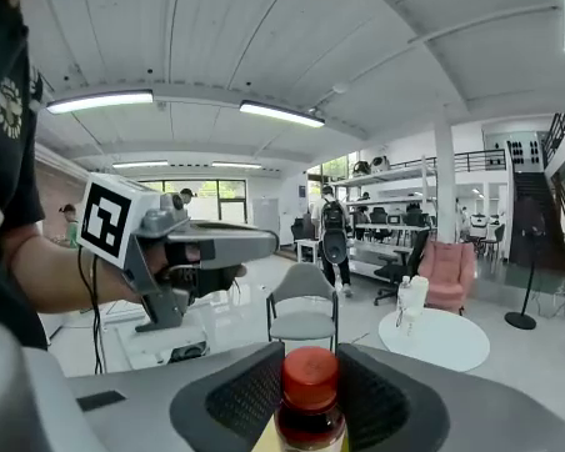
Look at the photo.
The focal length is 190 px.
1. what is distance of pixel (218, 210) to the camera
About 237.6 inches
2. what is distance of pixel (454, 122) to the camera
About 79.5 inches
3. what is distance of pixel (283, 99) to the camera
About 102.4 inches
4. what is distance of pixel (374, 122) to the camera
About 120.8 inches
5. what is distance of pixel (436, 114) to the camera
About 85.1 inches
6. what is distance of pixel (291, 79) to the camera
About 84.1 inches
